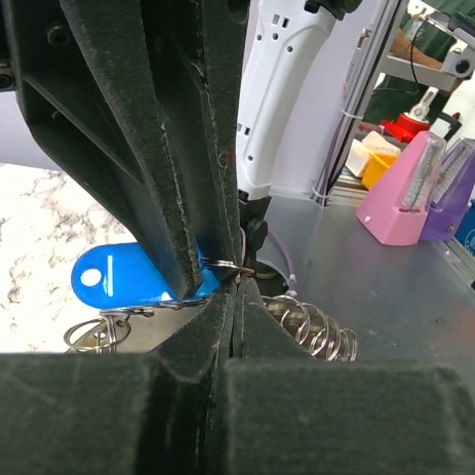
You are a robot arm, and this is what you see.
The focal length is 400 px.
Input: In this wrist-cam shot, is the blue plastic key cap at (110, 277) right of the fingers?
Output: no
